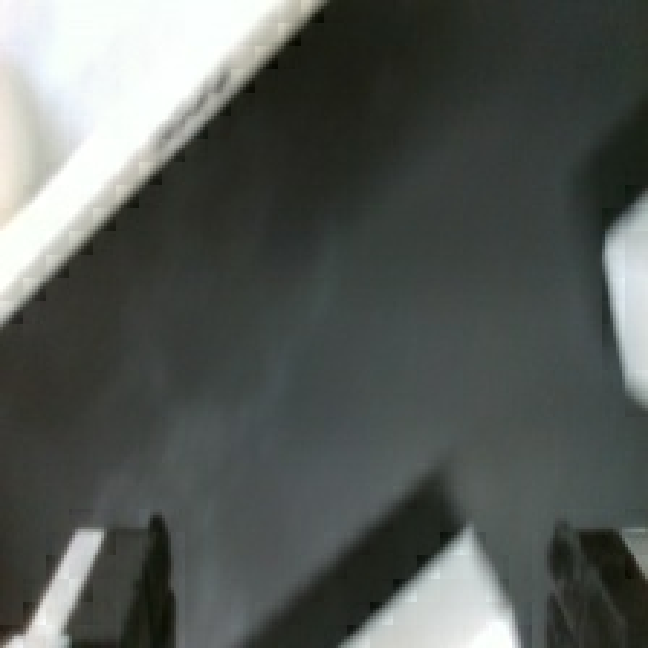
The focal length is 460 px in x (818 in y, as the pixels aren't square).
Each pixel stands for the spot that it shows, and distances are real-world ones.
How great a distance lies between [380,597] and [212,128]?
104 mm

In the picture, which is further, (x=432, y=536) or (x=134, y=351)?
(x=432, y=536)

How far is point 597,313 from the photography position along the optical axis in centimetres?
16.1

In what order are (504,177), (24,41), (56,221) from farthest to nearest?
(504,177) → (24,41) → (56,221)

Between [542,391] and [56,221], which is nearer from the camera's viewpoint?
[56,221]

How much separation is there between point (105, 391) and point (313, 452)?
0.064 metres

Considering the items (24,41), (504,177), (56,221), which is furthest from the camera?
(504,177)

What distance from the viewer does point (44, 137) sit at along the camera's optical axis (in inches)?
5.03

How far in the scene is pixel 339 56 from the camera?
139 mm

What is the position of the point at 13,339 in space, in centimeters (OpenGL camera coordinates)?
(-9.1, -0.3, -13.2)

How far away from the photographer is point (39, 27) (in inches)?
4.93

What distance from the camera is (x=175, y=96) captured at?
10.4 cm

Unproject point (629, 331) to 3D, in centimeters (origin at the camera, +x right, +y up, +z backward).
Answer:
(10.0, -0.2, -15.2)

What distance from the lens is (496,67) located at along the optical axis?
148 mm

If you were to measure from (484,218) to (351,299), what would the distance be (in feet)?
0.155

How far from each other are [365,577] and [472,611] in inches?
1.38

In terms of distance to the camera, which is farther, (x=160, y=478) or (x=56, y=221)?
(x=160, y=478)

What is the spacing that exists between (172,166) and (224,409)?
0.044 meters

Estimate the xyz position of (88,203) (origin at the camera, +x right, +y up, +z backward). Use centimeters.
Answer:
(-5.5, 1.5, -10.6)

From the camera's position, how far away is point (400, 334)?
151mm

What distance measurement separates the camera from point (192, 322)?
0.459 ft

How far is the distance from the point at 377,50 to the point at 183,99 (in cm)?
6.3

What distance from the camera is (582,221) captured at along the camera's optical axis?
0.157 meters
